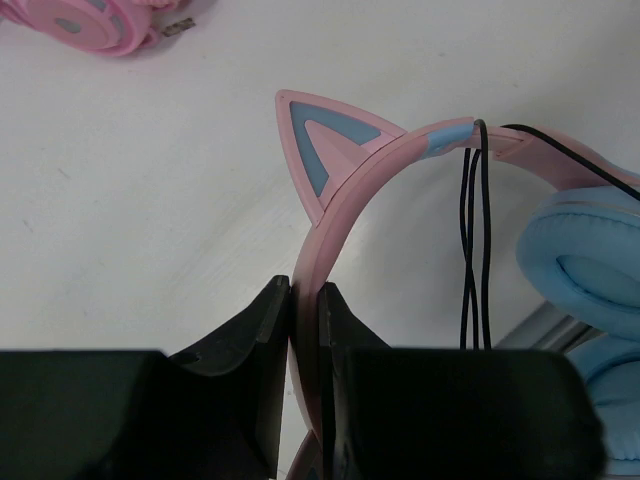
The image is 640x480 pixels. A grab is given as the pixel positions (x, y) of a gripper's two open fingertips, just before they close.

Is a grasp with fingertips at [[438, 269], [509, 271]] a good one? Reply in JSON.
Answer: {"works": true}

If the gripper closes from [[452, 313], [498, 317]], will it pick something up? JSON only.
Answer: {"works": true}

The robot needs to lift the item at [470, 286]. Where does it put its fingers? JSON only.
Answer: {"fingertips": [[482, 353], [485, 242]]}

